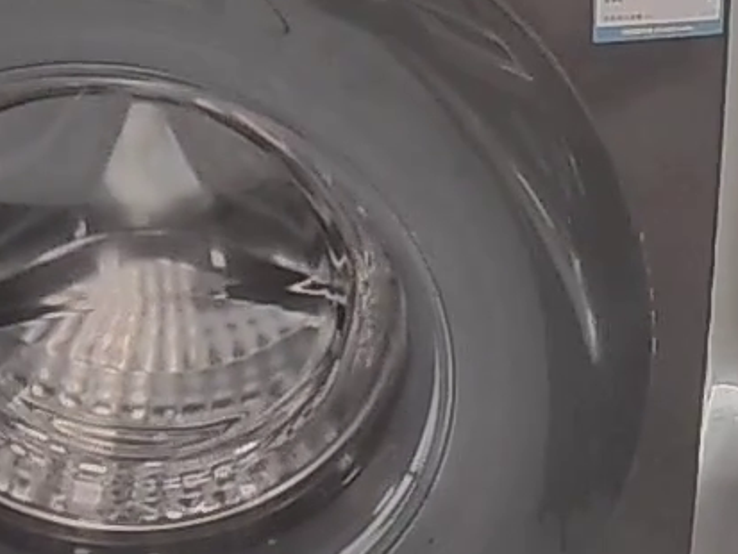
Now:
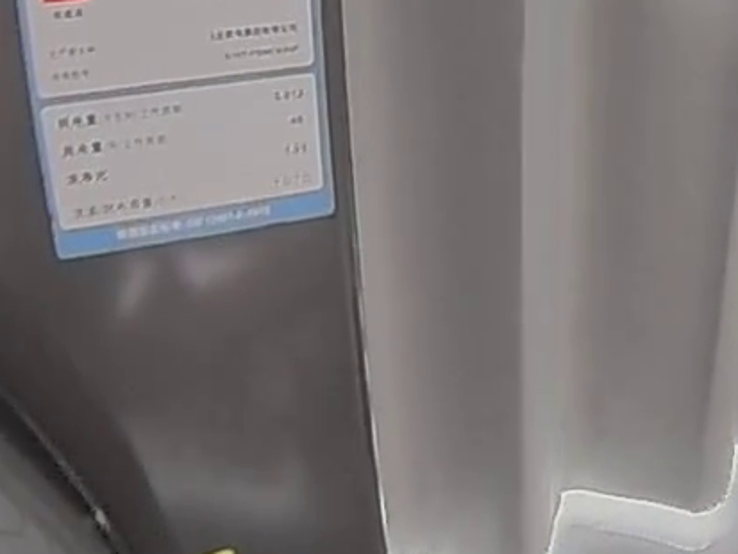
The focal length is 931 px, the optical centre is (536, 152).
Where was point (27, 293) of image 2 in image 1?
[574, 61]
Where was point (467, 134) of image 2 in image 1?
hidden
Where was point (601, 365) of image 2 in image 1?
out of view
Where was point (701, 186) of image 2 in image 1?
out of view
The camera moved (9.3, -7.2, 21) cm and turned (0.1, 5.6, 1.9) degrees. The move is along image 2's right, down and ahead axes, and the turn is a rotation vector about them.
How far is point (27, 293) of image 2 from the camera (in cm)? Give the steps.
Match in image 1: (574, 61)
Lens distortion: too large to triangulate
Depth ≈ 19.8 cm
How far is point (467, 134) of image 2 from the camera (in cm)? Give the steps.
Match in image 1: hidden, so can't triangulate
Depth ≈ 72.8 cm
